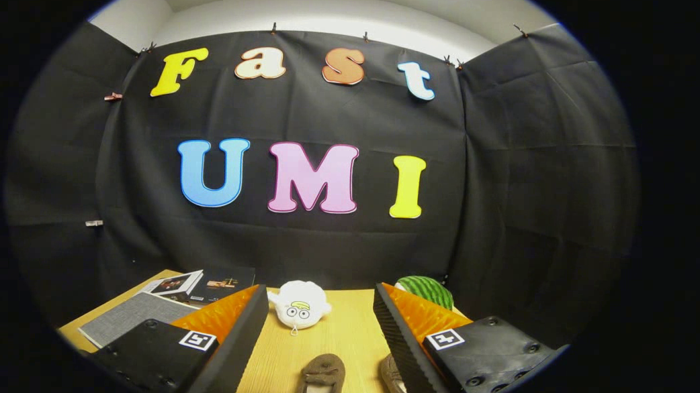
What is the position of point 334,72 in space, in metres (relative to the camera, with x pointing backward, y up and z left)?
(-0.886, 0.671, 0.057)

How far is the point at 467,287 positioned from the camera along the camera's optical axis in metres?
0.94

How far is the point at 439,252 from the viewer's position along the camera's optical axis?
1045mm

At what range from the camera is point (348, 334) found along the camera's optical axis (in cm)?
49.1

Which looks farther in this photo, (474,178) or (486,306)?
(474,178)

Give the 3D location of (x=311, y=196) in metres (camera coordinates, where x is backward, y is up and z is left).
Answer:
(-0.872, 0.002, 0.154)

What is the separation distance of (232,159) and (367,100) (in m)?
0.67

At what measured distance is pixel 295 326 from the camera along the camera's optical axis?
468mm

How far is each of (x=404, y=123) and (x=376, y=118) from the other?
0.14 m

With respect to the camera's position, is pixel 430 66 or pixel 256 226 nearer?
pixel 256 226

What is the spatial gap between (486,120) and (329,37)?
970 millimetres

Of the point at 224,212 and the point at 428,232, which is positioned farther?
the point at 428,232

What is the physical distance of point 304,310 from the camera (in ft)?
1.62

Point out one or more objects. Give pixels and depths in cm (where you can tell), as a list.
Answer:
- table (353, 336): 48.2 cm
- white plush (299, 306): 50.0 cm
- grey flat mat (128, 316)
- watermelon toy (427, 289): 54.5 cm

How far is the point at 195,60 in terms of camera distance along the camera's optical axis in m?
0.69

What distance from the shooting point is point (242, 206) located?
801 mm

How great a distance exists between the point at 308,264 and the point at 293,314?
15.55 inches

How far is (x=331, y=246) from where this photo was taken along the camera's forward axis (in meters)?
0.90
